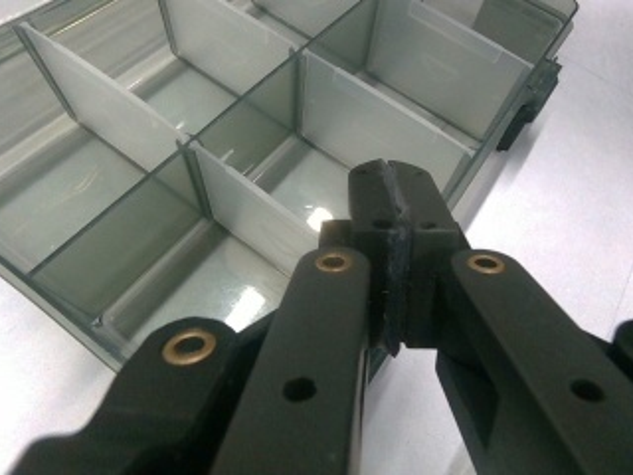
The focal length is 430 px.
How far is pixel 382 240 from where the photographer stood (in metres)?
0.084

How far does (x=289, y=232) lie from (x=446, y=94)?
3.87 inches

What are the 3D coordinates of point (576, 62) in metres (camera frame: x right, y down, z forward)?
(0.133, -0.090, 0.207)

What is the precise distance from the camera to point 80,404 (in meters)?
0.125

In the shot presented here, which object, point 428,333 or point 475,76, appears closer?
point 428,333

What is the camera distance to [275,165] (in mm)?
164

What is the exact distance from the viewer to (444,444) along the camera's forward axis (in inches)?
4.87

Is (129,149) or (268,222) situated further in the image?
(129,149)

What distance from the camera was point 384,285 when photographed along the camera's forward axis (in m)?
0.086

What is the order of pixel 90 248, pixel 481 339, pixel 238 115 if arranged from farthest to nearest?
pixel 238 115 → pixel 90 248 → pixel 481 339

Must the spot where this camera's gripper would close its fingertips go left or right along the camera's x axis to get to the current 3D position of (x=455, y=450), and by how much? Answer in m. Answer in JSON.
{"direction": "right", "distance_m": 0.026}

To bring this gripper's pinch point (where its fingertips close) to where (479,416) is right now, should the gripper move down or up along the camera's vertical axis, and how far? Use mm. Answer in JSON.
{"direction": "down", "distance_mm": 33}

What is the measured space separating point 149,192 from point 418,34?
11.2 cm

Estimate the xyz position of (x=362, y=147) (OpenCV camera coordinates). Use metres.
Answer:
(0.016, -0.032, 0.150)

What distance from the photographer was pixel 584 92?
19.7 centimetres

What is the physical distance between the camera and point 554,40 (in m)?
0.142

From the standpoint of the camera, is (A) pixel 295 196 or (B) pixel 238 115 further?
(A) pixel 295 196

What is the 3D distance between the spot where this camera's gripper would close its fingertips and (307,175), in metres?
0.061

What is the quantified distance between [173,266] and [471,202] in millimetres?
111

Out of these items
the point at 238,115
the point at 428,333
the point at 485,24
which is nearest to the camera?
the point at 428,333

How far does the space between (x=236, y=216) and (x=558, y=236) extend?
4.77 inches

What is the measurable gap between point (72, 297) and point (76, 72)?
0.214 ft

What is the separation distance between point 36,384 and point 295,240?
0.084 meters

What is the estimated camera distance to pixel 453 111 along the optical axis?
17.3 cm

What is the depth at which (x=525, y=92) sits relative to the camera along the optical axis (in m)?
0.136

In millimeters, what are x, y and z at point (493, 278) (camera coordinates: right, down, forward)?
(30, 7, 70)

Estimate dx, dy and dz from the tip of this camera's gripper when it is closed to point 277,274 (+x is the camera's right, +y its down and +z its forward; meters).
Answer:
(-0.027, 0.017, 0.037)
